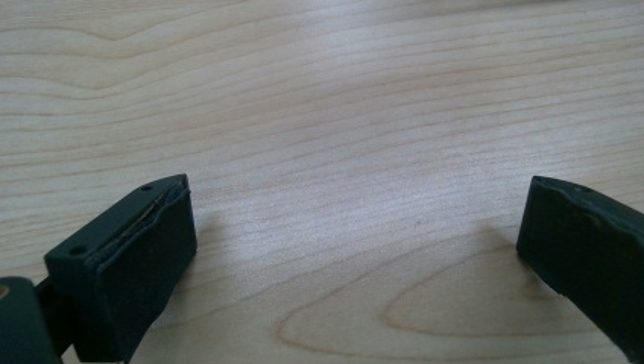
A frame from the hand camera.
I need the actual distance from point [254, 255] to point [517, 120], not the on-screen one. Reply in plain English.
The distance separating point [254, 255] and point [517, 120] is roughly 0.10 meters.
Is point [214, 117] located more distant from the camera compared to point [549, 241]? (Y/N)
Y
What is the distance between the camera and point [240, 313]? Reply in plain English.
The depth of point [240, 313] is 0.09 meters.
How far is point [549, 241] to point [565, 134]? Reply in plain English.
A straight line from point [549, 241] to point [565, 134] would be 0.06 meters long.
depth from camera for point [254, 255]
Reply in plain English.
From the lens, point [254, 255] is about 0.10 meters away.
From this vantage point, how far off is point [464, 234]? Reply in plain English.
Point [464, 234] appears at a camera distance of 0.10 meters.
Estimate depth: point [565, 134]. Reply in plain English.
The image puts point [565, 134] at a depth of 0.11 meters.
